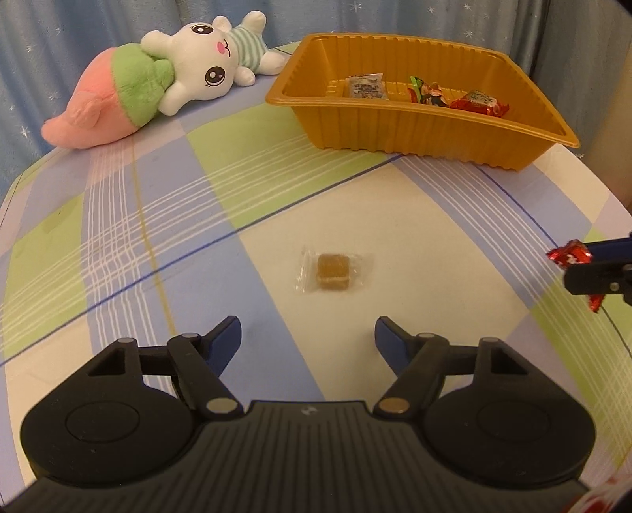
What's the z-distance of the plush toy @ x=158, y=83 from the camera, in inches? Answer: 11.5
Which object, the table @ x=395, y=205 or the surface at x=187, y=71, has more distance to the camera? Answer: surface at x=187, y=71
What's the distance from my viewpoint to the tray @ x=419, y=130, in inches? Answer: 8.4
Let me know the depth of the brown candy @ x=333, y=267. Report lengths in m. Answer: 0.186
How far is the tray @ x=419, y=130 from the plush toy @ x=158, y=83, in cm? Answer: 31.1
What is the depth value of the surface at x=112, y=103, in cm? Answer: 26.2
